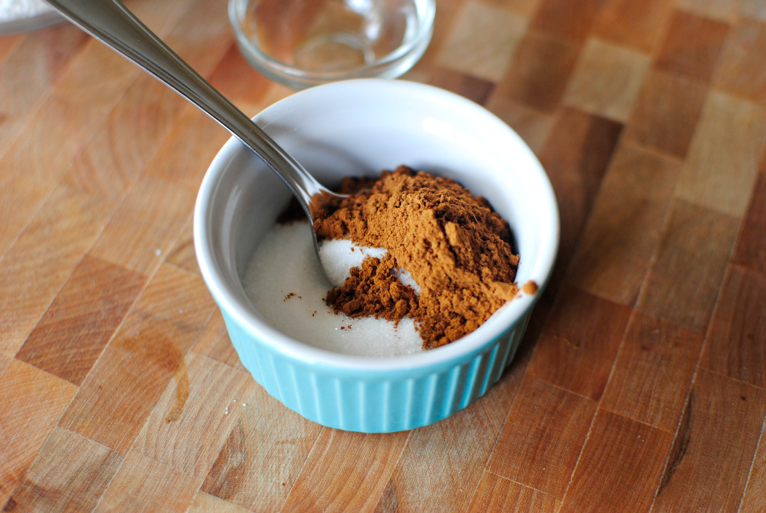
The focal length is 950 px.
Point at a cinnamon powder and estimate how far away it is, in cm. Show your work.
Position in the image: (423, 249)
Opposite edges: (323, 204), (509, 300)
Apparent size = sqrt((509 - 323)^2 + (300 - 204)^2) = 209 px
Real size: about 5.1 cm
Depth = focal length * real size / apparent size = 950 * 5.1 / 209 = 23.2 cm
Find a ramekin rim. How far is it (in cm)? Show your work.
Position in the image: (352, 360)
Opposite edges: (196, 253), (555, 259)
Apparent size = sqrt((555 - 196)^2 + (259 - 253)^2) = 359 px
Real size: about 8.3 cm
Depth = focal length * real size / apparent size = 950 * 8.3 / 359 = 22.0 cm
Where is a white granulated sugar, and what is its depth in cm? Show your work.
Position in the image: (307, 297)
Opposite edges: (255, 253), (402, 354)
Apparent size = sqrt((402 - 255)^2 + (354 - 253)^2) = 178 px
Real size: about 4.6 cm
Depth = focal length * real size / apparent size = 950 * 4.6 / 178 = 24.6 cm
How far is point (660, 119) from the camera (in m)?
0.31
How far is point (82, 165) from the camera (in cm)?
29.1
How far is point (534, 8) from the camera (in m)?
0.33
